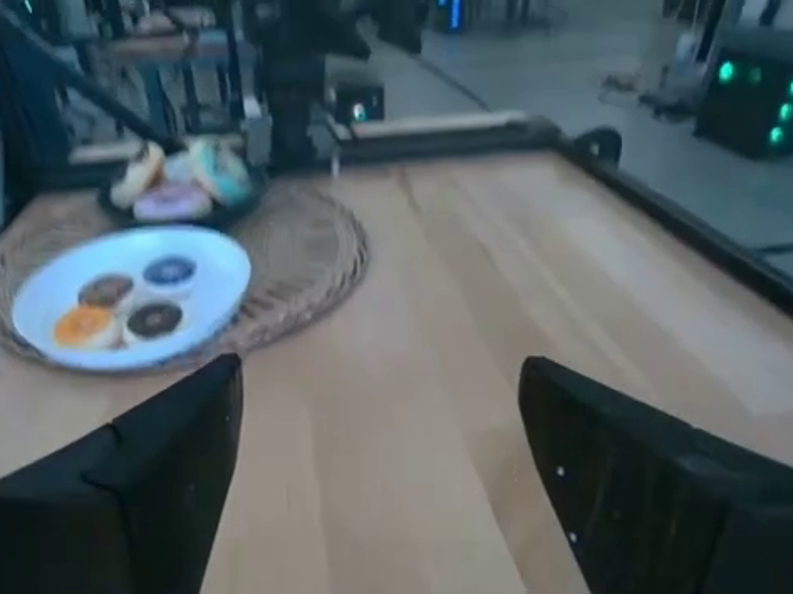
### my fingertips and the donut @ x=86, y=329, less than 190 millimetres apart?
no

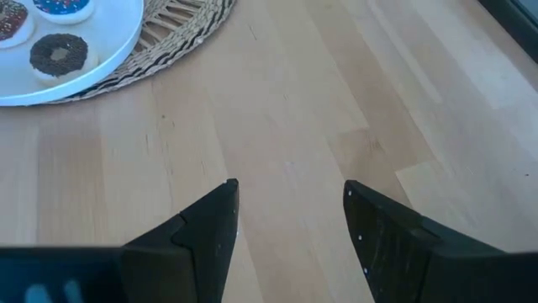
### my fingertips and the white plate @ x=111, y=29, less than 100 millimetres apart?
no

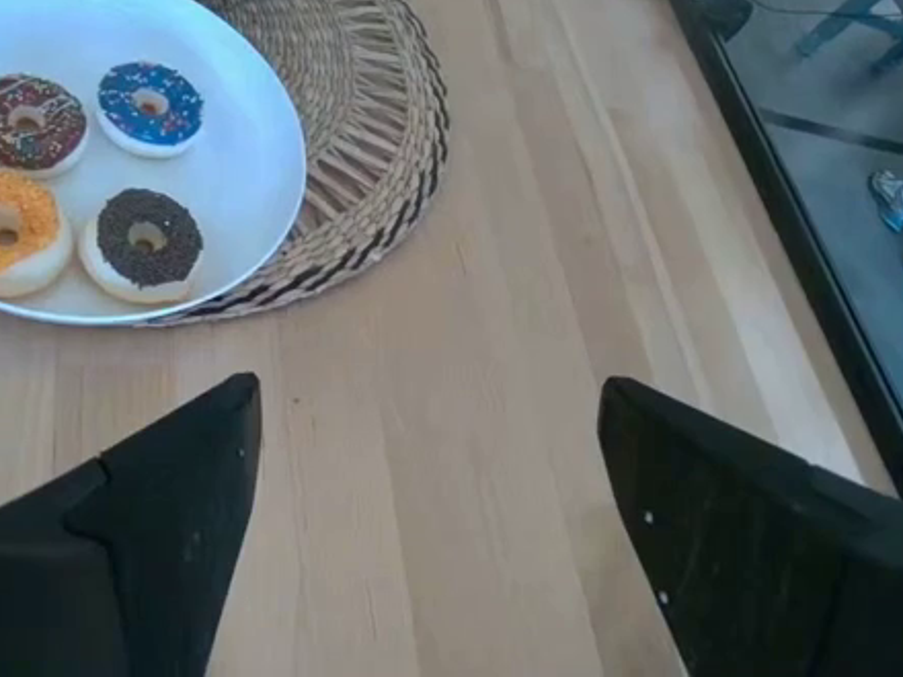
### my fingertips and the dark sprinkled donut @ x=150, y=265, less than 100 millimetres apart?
no

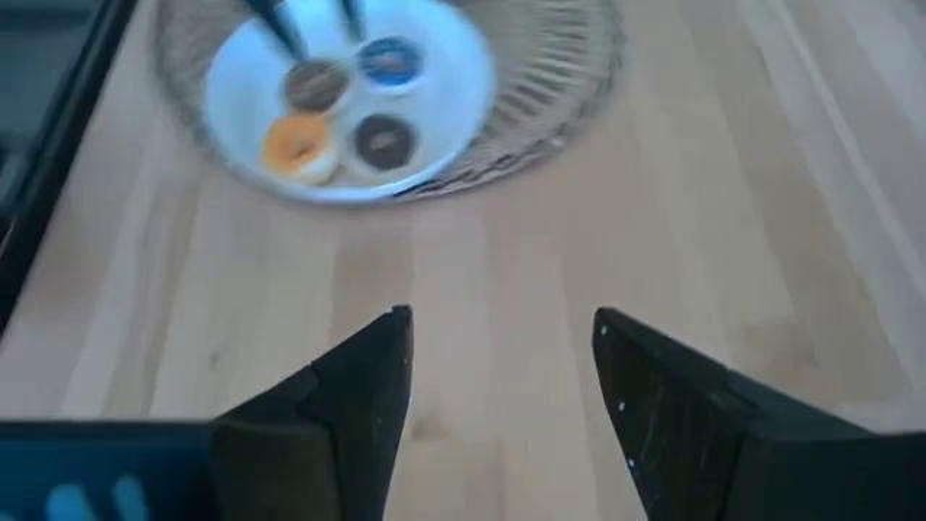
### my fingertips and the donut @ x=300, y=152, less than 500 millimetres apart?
yes

